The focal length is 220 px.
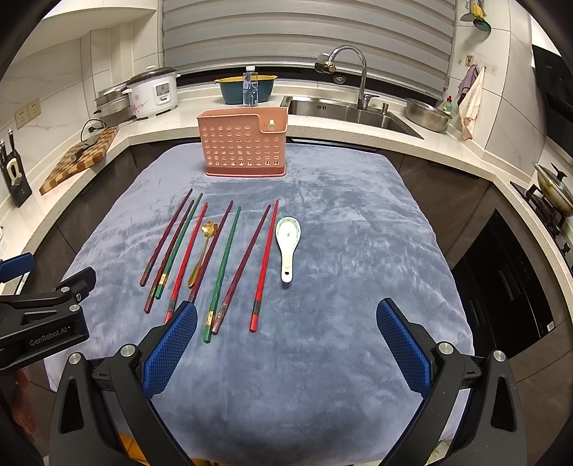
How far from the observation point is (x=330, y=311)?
25.7 cm

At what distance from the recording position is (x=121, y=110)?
28.65 inches

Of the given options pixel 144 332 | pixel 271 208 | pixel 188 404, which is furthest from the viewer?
pixel 271 208

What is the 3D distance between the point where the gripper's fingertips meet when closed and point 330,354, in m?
0.134

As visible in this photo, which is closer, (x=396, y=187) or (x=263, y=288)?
(x=263, y=288)

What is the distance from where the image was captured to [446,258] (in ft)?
3.336

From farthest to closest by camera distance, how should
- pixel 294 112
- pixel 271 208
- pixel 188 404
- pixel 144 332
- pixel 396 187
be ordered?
pixel 294 112 > pixel 396 187 > pixel 271 208 > pixel 144 332 > pixel 188 404

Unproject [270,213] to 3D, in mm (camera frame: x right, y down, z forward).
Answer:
(-29, -46, 375)

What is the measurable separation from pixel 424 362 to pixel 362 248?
0.276 metres

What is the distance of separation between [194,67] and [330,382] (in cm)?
143.7

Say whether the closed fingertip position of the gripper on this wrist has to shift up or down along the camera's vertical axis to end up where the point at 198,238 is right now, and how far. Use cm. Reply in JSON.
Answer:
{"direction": "up", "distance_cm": 4.0}

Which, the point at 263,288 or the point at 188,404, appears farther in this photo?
the point at 263,288

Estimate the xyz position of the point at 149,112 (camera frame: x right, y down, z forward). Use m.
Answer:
(-0.619, -0.573, 0.727)

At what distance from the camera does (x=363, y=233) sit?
1.138 ft

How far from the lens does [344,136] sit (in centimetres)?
61.6

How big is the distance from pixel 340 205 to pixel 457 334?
0.974 ft

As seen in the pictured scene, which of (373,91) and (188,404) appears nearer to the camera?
(188,404)

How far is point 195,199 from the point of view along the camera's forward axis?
1.332 feet

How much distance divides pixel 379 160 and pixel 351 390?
0.582 metres

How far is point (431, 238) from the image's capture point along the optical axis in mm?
345

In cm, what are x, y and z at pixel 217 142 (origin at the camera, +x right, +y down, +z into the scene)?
(-14.6, -20.4, 41.5)

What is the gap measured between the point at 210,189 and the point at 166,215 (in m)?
0.107

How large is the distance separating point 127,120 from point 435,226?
5.030ft

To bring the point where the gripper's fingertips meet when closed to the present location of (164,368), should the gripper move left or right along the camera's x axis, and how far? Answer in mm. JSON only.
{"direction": "left", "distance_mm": 52}

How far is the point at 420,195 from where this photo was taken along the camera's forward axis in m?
0.759

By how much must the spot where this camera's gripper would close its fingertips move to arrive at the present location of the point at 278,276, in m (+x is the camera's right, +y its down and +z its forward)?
(-0.014, 0.011, 0.162)

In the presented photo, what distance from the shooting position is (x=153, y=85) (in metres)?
0.644
